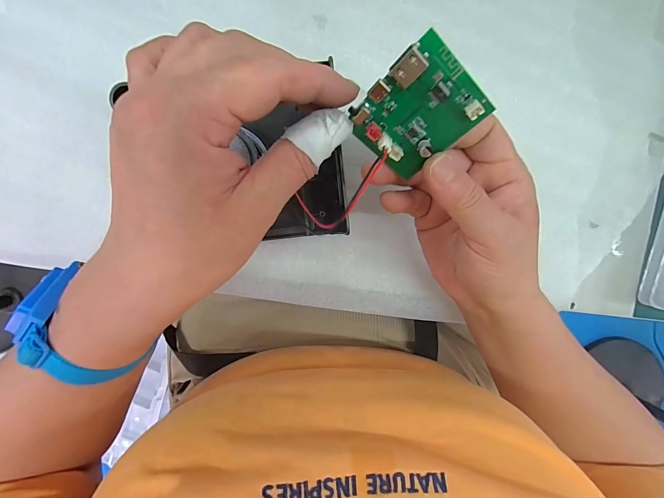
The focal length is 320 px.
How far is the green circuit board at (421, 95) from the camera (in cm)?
15.7
